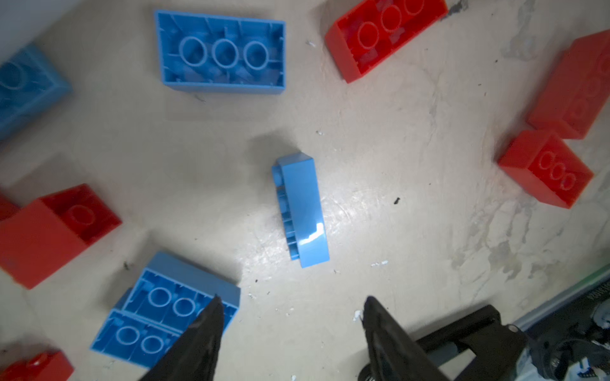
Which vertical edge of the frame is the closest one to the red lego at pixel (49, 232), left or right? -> left
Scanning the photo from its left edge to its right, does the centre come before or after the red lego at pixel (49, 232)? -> after
